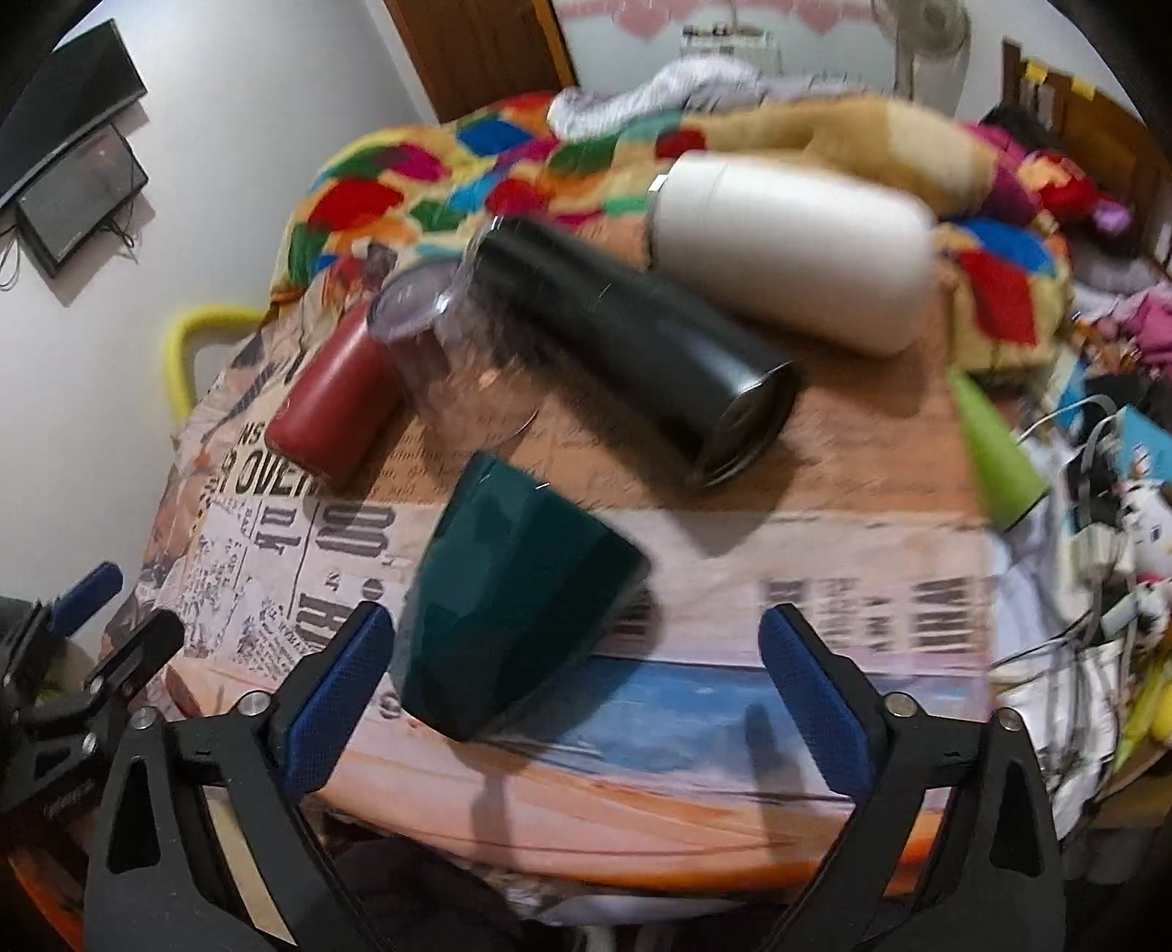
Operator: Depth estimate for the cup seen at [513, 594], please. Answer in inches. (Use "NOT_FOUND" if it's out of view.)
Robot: 4.8
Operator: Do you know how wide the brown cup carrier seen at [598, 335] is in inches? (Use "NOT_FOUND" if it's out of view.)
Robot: NOT_FOUND
